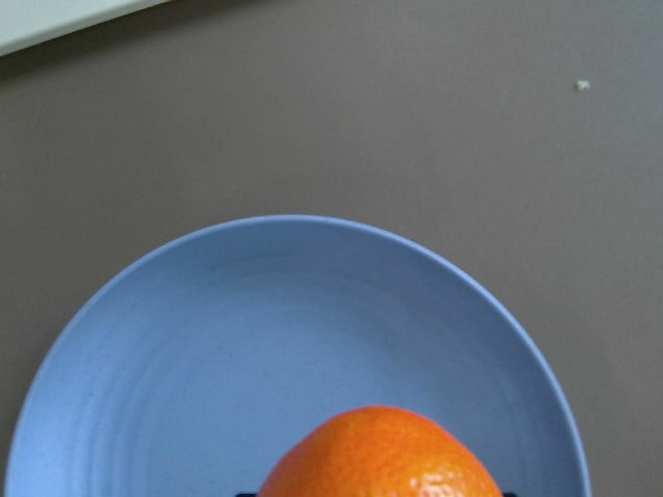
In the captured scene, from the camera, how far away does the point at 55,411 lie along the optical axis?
0.720 feet

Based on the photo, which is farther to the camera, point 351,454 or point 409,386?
point 409,386

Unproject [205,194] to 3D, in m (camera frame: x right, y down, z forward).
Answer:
(-0.065, -0.027, 0.247)

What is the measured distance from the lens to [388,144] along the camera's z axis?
0.795 ft

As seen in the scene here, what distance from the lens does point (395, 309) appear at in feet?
0.75

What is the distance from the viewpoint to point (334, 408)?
229mm

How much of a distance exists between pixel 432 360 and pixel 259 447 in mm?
93

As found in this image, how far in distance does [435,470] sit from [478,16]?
0.22m

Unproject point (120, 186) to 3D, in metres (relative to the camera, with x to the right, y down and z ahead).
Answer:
(-0.111, -0.031, 0.250)

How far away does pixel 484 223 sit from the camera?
9.24 inches

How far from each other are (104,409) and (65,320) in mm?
53

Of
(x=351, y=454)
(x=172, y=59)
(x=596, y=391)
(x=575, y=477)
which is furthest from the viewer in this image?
(x=172, y=59)

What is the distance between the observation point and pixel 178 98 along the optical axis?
0.25 meters

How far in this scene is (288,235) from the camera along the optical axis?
0.733 ft

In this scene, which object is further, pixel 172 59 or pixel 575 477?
pixel 172 59

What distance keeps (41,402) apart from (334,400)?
134mm

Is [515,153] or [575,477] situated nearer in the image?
[575,477]

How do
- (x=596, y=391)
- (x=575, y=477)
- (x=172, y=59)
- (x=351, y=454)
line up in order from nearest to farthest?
1. (x=351, y=454)
2. (x=575, y=477)
3. (x=596, y=391)
4. (x=172, y=59)

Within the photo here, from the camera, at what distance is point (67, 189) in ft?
0.83

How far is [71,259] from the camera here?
0.818 feet

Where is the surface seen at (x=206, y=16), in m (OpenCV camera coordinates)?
(-0.067, -0.123, 0.254)

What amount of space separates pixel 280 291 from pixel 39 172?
146mm

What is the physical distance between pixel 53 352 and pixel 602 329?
0.25 metres
